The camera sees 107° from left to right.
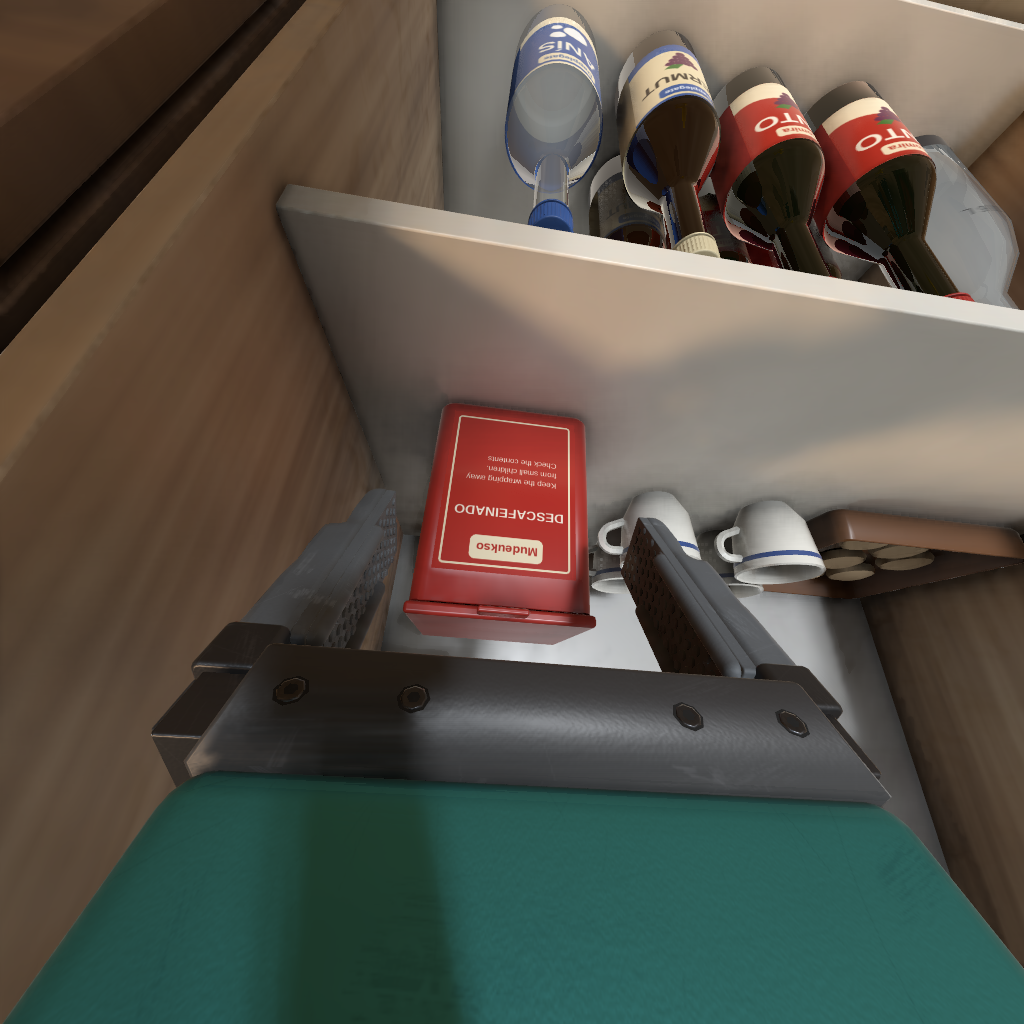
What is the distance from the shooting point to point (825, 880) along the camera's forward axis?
0.139 feet

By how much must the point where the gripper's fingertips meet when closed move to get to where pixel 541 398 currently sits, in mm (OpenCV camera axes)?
(16, -76, 67)

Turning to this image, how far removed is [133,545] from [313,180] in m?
0.167

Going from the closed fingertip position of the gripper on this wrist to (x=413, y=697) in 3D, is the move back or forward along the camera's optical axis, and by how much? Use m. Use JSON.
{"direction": "back", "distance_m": 0.097}

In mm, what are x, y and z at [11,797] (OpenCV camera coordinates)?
(-100, 57, 75)

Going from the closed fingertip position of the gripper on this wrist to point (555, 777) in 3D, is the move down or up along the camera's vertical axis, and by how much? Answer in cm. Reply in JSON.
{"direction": "down", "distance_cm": 2.6}

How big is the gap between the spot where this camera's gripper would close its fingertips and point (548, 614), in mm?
50

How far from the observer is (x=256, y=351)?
137 millimetres

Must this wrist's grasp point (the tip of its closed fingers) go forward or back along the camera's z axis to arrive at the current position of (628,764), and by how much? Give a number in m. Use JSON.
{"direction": "back", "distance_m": 0.101}

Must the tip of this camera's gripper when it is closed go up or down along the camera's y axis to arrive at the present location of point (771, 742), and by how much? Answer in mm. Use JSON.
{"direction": "down", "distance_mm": 26}

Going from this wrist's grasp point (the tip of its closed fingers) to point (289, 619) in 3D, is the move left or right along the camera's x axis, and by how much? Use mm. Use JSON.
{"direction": "left", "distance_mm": 48}

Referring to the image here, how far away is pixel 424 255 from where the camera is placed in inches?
5.92

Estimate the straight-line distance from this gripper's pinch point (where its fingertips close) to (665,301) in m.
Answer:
0.119

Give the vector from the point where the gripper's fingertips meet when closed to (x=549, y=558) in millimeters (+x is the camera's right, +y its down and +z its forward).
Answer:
(18, 15, 38)

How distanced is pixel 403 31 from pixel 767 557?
456mm

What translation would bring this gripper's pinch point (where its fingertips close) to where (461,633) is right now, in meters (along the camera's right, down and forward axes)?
(-0.033, 0.066, 0.078)

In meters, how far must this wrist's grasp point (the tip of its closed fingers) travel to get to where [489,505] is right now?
0.050

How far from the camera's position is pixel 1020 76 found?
355 mm

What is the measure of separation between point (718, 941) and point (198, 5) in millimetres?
294

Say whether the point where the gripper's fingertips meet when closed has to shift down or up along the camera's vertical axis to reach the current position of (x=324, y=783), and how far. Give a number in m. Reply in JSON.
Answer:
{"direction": "down", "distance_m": 0.024}
